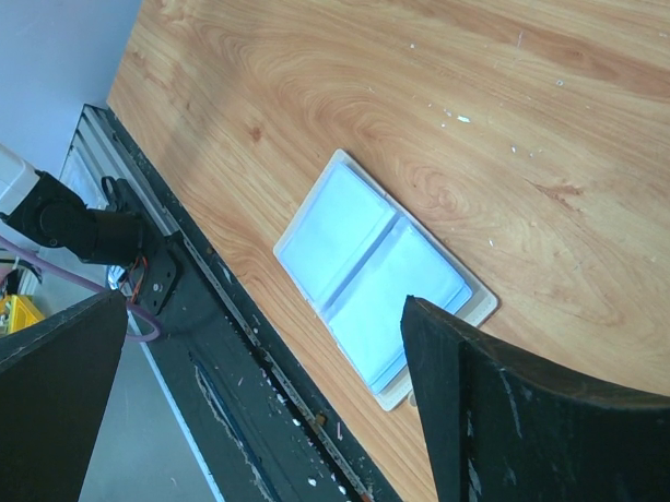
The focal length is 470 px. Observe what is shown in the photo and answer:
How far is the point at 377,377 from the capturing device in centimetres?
30.9

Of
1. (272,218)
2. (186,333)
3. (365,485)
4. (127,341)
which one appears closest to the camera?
(365,485)

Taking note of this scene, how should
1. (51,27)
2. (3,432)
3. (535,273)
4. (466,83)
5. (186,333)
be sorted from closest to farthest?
(3,432)
(535,273)
(466,83)
(186,333)
(51,27)

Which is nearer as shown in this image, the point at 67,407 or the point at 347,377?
the point at 67,407

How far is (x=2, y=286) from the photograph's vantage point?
863 mm

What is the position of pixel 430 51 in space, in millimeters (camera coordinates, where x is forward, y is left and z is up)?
(316, -62, 132)

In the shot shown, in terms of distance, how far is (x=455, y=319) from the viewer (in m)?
0.123

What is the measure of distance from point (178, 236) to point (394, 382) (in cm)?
29.5

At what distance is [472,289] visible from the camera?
11.05 inches

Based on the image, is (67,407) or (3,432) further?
(67,407)

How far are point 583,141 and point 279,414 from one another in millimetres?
282

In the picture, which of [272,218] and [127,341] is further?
[127,341]

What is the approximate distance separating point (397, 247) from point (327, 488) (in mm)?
182

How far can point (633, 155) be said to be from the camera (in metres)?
0.242

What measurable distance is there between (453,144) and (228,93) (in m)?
0.253

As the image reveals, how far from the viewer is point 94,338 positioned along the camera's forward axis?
4.69 inches

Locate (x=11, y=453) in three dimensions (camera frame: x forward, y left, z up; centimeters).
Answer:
(8.1, 6.0, -3.8)

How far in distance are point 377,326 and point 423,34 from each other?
19.8cm

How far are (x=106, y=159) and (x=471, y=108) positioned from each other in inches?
20.69

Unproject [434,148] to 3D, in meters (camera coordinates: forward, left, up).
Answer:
(0.309, -0.063, 0.065)

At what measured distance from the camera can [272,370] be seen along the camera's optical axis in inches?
15.41

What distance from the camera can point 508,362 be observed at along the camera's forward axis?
0.306 feet

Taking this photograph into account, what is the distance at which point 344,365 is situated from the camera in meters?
0.338
